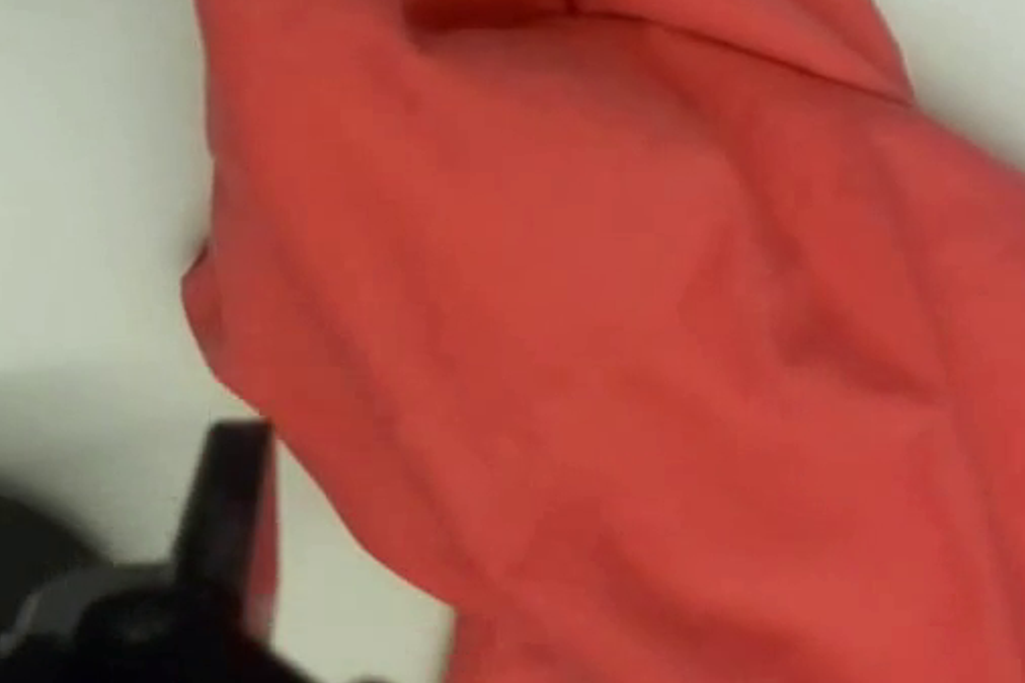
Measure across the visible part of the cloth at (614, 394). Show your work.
True span ≈ 18.8 cm
Edges: (377, 555), (978, 149)
Apparent span = √((978 - 377)² + (555 - 149)²) = 725 px
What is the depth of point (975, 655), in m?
0.38
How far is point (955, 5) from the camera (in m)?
0.39
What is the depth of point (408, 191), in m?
0.33
